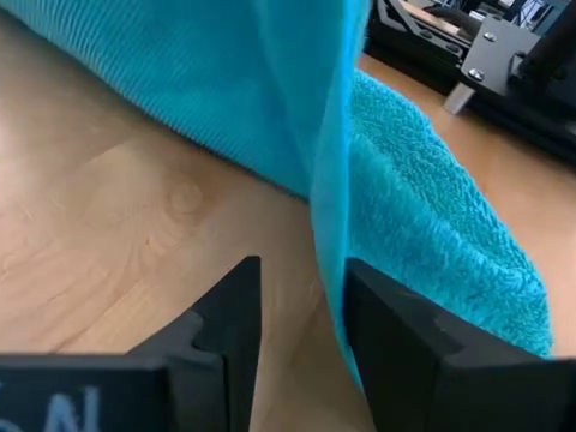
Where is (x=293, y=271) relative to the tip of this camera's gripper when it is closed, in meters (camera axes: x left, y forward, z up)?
(0.000, 0.022, 0.000)

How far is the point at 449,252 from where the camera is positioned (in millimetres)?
138

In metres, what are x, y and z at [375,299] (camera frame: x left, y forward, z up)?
(-0.018, 0.083, -0.017)

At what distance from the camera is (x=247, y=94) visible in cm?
14.4

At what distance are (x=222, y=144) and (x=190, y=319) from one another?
0.320 ft

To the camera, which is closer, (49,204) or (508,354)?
(508,354)

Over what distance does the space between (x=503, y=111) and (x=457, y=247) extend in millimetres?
168

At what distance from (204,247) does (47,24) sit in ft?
0.371

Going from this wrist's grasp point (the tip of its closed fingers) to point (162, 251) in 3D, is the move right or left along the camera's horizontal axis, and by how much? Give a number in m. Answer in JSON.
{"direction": "left", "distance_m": 0.041}

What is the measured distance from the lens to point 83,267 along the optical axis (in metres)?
0.107

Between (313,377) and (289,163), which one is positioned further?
(289,163)

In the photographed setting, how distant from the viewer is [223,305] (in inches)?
2.98

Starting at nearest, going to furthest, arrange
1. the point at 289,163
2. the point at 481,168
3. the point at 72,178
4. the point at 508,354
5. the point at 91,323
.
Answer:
1. the point at 508,354
2. the point at 91,323
3. the point at 72,178
4. the point at 289,163
5. the point at 481,168

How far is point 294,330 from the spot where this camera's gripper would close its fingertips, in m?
0.017

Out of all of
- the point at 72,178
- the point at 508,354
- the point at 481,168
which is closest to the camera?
the point at 508,354

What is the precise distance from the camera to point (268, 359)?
4.26 inches

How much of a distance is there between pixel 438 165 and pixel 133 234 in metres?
0.128

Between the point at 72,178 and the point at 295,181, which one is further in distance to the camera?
the point at 295,181

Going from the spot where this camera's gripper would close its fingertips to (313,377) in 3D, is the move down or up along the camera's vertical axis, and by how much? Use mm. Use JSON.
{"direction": "down", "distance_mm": 26}

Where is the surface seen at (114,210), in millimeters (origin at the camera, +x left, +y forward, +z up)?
(57, 123, 2)

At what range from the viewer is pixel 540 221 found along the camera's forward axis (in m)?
0.207

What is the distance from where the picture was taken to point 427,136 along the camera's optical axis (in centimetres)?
18.5

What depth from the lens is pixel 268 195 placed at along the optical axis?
0.153 metres

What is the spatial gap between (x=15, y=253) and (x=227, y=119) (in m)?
0.085

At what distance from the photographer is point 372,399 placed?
8.6 centimetres

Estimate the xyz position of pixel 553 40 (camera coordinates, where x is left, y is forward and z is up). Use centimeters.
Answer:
(-16.3, 25.3, 10.9)

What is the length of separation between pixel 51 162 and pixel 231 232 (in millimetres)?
66
